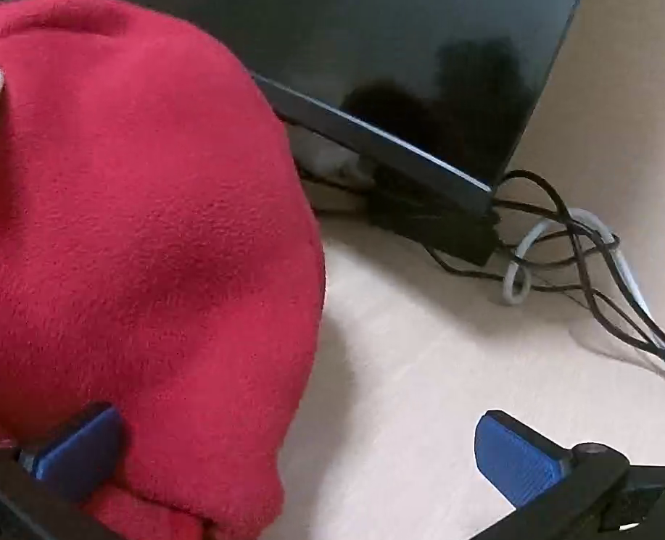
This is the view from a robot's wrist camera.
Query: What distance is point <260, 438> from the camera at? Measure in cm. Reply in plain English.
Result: The distance from the camera to point <260, 438> is 13.7 centimetres.
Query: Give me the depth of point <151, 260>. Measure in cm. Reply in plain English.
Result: From the lens, point <151, 260> is about 14.2 centimetres away.
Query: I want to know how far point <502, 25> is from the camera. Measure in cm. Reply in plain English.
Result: Point <502, 25> appears at a camera distance of 23.0 centimetres.
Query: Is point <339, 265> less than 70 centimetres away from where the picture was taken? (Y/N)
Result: Y
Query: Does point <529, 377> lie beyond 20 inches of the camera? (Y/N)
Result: N
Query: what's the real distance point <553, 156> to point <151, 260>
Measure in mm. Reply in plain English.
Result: The distance from point <553, 156> to point <151, 260> is 375 millimetres.
